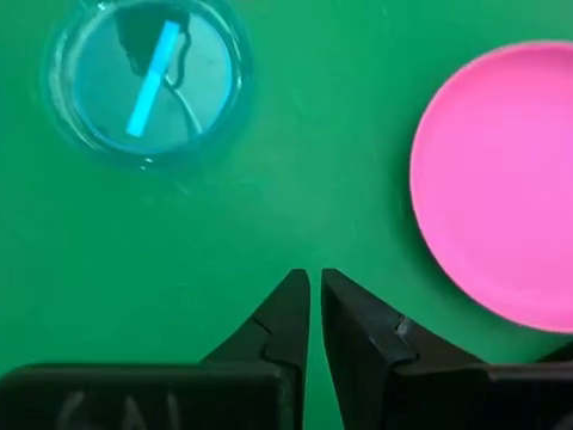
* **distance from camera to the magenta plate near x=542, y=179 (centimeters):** 27.6
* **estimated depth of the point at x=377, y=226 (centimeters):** 27.5
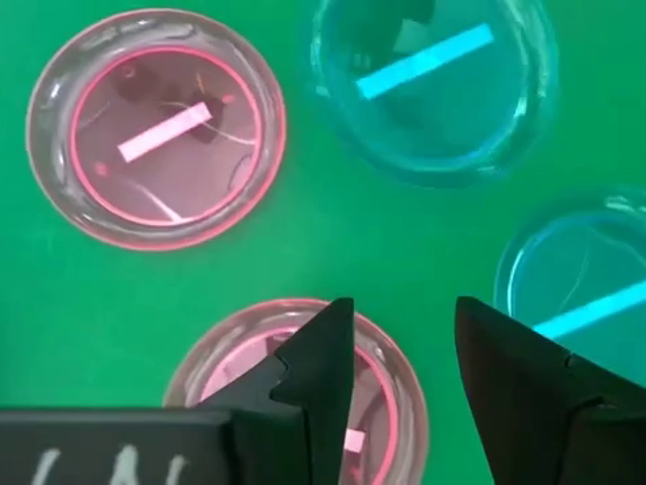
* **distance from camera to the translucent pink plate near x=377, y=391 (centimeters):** 26.5
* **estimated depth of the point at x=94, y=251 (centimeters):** 28.7
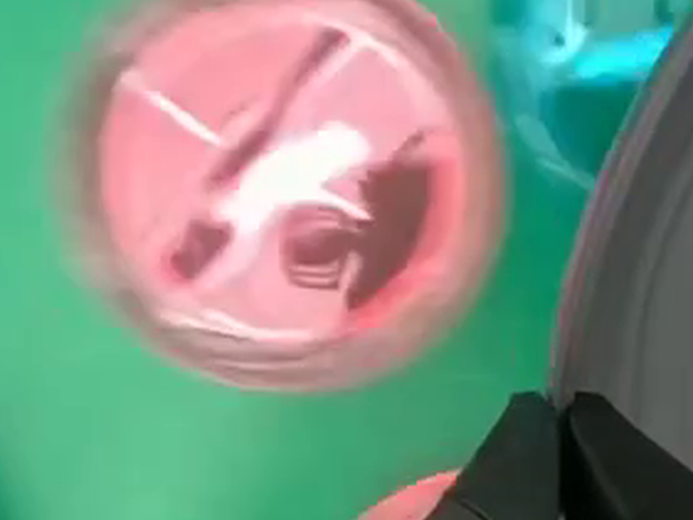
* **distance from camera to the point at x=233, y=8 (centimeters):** 30.8
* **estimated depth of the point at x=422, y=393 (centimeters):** 31.5
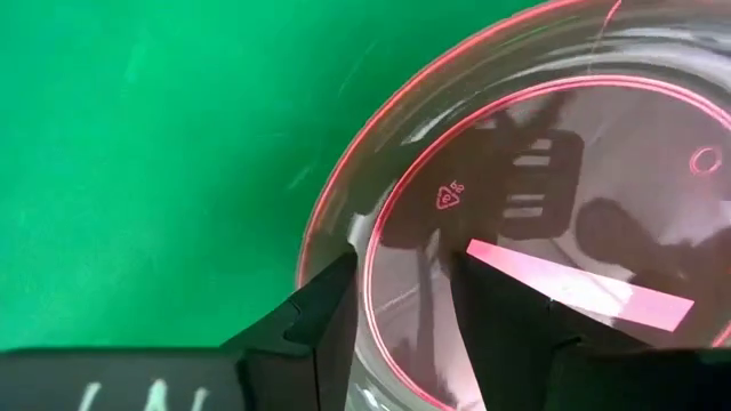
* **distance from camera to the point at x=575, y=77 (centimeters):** 9.4
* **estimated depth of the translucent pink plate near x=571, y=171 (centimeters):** 10.2
